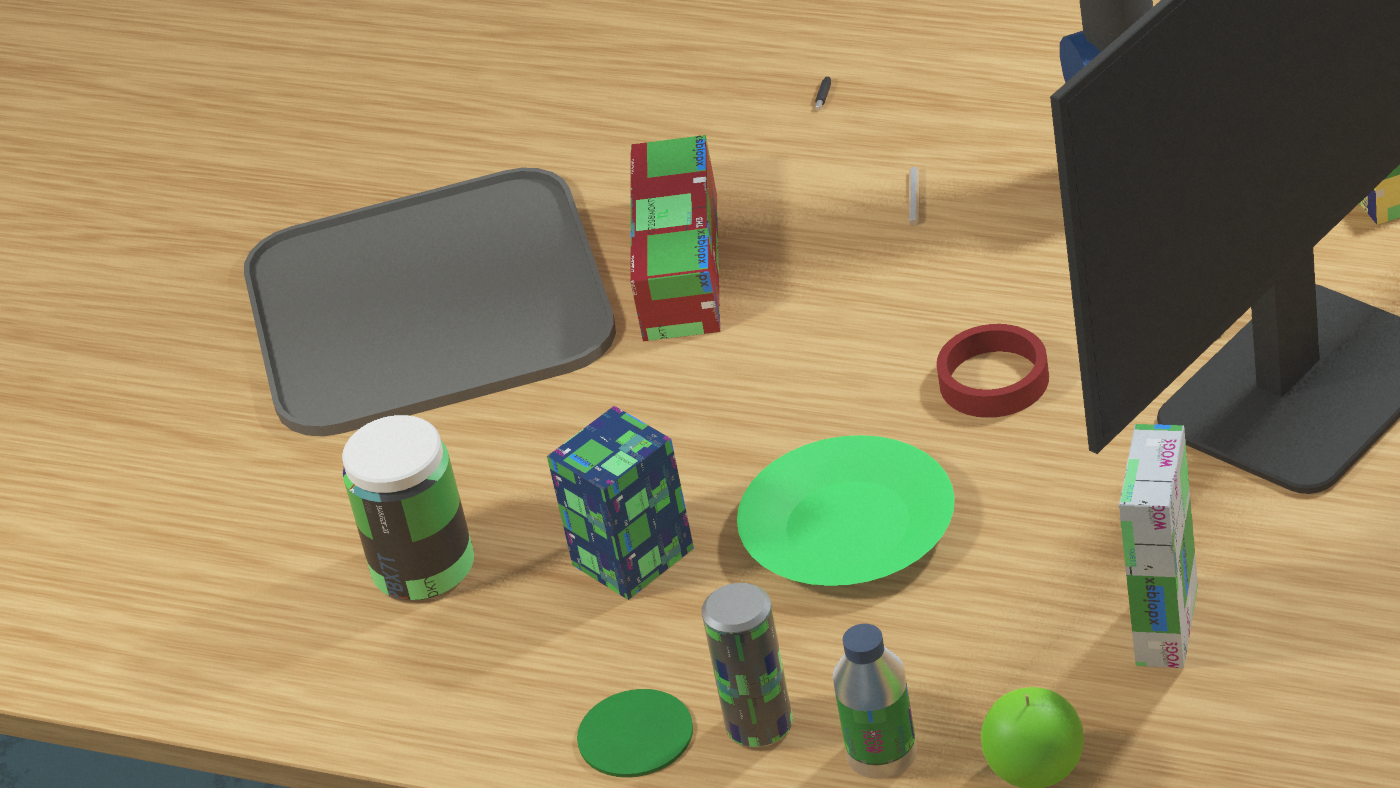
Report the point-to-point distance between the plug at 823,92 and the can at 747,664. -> 0.84 meters.
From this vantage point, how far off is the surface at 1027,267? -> 3.31 meters.
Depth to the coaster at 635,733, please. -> 2.94 meters.
